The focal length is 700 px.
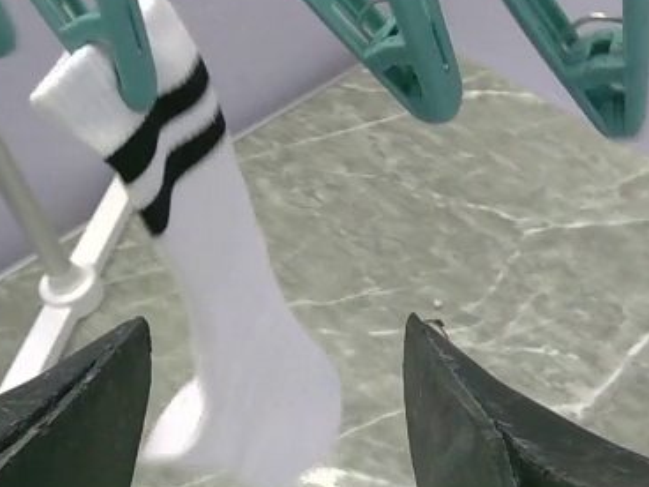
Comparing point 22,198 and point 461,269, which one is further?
point 461,269

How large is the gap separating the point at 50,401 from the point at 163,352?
545mm

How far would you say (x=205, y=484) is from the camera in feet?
1.754

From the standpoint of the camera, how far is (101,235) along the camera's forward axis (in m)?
0.706

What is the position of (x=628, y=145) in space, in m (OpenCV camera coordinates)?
(0.308, -0.099, 0.715)

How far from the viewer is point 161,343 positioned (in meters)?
0.631

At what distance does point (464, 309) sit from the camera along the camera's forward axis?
610 millimetres

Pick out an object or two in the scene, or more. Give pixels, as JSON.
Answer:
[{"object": "teal clip", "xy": [117, 9]}]

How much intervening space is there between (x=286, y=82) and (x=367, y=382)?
0.437 meters

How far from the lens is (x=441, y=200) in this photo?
70.0 centimetres

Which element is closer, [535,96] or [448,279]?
[448,279]

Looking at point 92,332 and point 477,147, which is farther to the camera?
point 477,147

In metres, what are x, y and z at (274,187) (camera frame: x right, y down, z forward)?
(-0.055, -0.060, 0.747)

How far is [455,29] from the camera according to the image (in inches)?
33.71

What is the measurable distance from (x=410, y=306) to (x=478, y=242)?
96mm

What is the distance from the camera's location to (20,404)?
0.095m

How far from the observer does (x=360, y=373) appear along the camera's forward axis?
58.3cm

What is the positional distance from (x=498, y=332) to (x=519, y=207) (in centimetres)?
14.8
